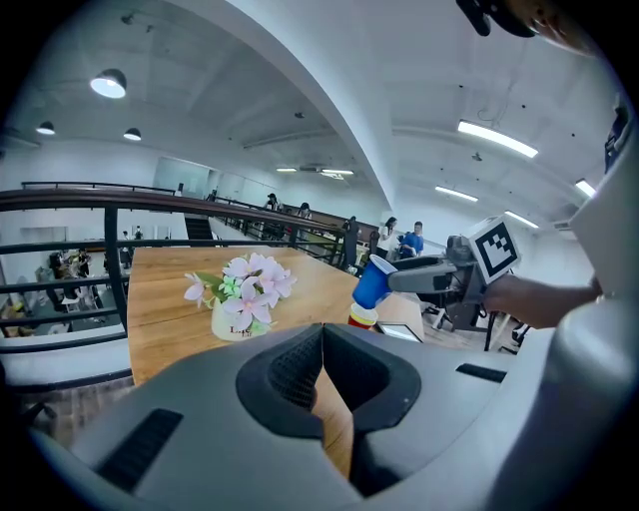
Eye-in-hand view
Is the blue cup near 375,283 at less than 0.3 meters from the camera? Reply YES or NO.
=> YES
How far is the point at 279,237 away from the blue cup near 375,283, in m?
=> 3.50 meters
Find the depth of the point at 366,370. [m]
=> 0.06 meters
Depth to the point at 246,234, please. [m]
=> 3.90 meters
how far away is the point at 229,227 from the camera in this shot
[m]
=> 4.19 meters
Is the point at 279,237 or is the point at 372,287 the farther one from the camera?
=> the point at 279,237
